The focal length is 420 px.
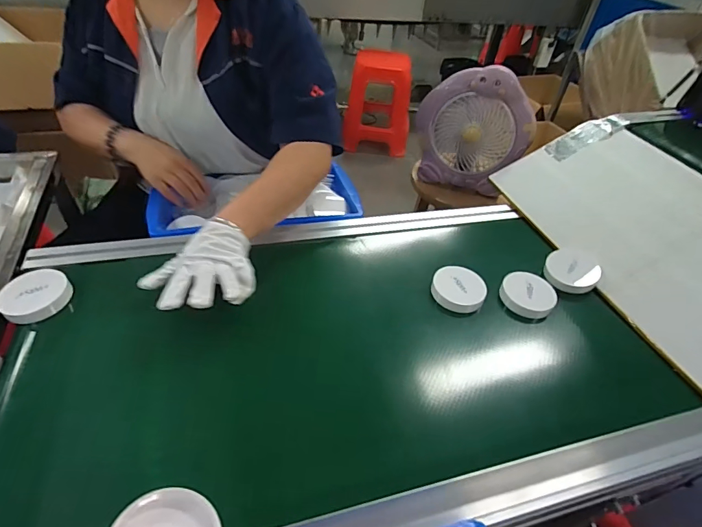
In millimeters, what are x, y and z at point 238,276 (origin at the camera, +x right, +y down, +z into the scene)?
(-138, 15, 520)

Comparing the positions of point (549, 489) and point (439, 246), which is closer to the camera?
point (549, 489)

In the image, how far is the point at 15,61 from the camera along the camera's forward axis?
5.057 ft

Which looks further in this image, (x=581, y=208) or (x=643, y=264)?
(x=581, y=208)

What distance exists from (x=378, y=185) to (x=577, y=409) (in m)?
1.69

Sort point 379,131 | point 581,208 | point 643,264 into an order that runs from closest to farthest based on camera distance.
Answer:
point 643,264, point 581,208, point 379,131

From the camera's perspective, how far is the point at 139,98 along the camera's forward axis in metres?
0.72

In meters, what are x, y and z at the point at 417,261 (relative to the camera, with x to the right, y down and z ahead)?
(0.106, -0.004, 0.654)

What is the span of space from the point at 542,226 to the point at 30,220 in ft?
2.79

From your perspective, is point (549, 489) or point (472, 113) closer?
point (549, 489)

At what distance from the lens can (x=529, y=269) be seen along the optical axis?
69.3 centimetres

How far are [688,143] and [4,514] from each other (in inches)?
47.95

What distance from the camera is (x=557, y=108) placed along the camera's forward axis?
233.5cm

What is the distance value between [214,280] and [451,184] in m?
0.69

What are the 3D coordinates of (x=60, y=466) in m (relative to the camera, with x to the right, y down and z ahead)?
(-0.271, 0.190, 0.398)

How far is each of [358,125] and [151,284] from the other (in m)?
2.04

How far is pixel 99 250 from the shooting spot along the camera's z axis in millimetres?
632

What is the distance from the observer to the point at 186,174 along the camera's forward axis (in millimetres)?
772

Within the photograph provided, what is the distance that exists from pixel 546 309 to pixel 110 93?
0.80 metres

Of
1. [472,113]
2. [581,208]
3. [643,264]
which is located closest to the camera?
[643,264]

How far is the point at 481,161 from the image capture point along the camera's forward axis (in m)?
1.03

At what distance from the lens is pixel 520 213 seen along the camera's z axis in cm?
79.1

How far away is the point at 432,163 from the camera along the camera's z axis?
101.2 centimetres
